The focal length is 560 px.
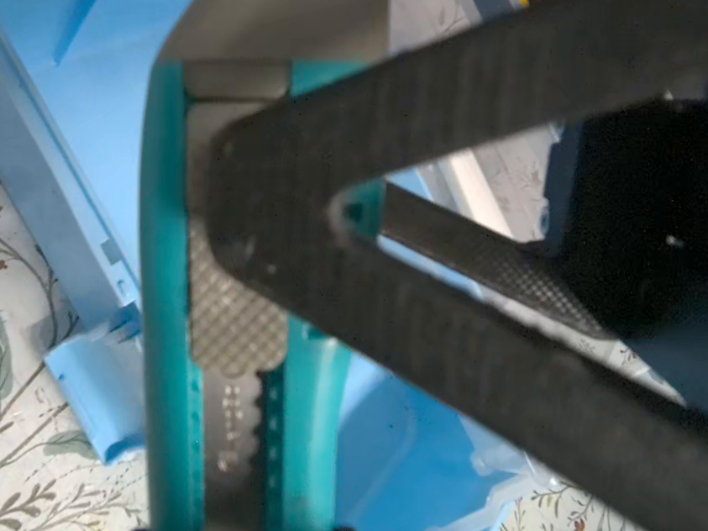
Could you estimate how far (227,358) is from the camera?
0.077m

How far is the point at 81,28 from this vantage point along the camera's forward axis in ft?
0.713

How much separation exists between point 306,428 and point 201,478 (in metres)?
0.016

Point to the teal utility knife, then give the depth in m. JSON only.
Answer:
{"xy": [170, 302], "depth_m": 0.073}

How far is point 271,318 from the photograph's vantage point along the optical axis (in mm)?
77

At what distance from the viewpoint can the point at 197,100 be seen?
0.069 metres

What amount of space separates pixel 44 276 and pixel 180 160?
177 millimetres

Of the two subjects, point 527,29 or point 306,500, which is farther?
point 306,500

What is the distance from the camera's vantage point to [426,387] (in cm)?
6.1

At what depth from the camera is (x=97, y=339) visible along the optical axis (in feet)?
0.585

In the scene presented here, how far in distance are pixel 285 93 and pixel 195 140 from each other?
0.042 feet

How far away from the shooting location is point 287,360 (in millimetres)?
79

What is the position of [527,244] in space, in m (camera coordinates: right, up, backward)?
(0.035, 0.005, -0.131)

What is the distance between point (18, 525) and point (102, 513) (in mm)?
32

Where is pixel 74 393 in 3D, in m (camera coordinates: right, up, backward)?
(-0.106, -0.046, -0.201)

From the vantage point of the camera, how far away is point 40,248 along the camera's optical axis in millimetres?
206
